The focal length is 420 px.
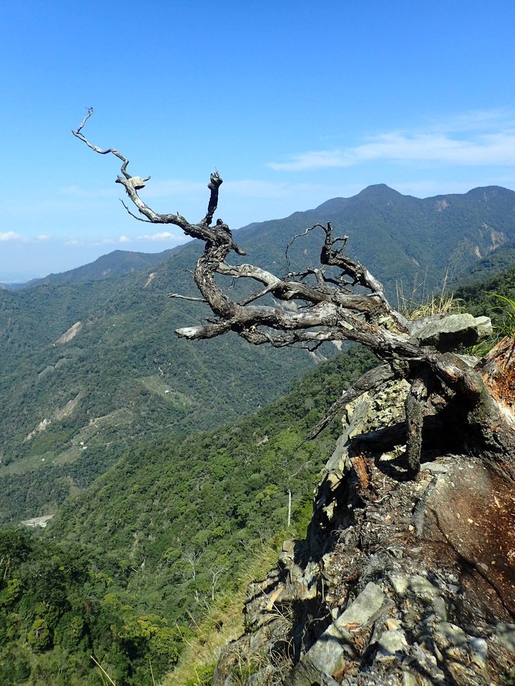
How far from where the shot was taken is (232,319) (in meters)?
4.54

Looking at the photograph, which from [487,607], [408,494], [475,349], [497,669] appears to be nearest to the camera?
[497,669]

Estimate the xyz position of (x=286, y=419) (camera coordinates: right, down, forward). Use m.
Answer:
(4.59, 11.99, 66.50)

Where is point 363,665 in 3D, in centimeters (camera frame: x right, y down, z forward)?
(76, 231, 303)

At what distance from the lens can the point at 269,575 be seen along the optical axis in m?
6.57

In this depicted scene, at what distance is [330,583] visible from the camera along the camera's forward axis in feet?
13.4

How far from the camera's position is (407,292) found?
10.0 m

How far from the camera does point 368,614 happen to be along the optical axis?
10.9ft

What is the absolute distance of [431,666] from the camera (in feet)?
9.11

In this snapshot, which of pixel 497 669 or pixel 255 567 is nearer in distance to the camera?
pixel 497 669

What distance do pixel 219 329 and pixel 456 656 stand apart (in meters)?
3.30

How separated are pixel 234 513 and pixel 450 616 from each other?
52922 millimetres

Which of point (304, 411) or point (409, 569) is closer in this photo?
point (409, 569)

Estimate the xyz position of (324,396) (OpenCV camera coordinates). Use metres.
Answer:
(9.65, 7.71, 61.09)

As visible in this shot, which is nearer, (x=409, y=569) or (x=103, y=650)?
(x=409, y=569)

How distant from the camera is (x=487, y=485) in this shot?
448cm

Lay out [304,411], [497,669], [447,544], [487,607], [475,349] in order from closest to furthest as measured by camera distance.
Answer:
[497,669], [487,607], [447,544], [475,349], [304,411]

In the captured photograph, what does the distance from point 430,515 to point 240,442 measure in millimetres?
68740

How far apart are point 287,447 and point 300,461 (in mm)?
8687

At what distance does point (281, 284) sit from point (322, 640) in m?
3.44

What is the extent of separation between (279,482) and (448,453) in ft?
153

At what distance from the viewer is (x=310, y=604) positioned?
14.4ft

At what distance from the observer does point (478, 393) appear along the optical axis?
443 centimetres
